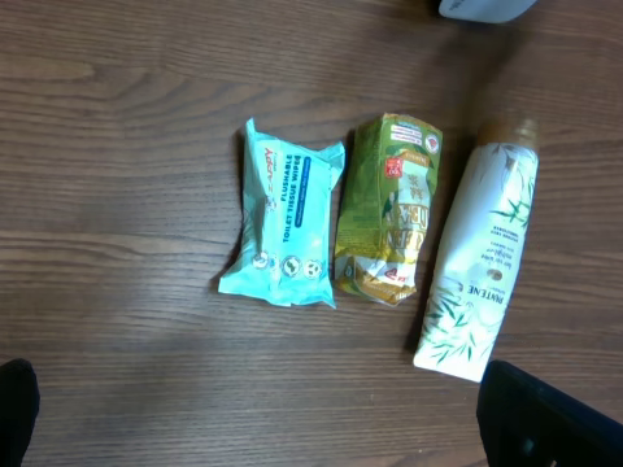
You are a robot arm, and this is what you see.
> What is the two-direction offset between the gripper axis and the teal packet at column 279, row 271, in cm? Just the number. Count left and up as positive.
-2.0, -7.5
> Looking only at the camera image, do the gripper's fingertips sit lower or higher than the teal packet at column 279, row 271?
lower
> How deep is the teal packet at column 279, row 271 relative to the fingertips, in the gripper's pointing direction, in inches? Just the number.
6.8
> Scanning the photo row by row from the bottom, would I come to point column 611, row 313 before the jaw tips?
no
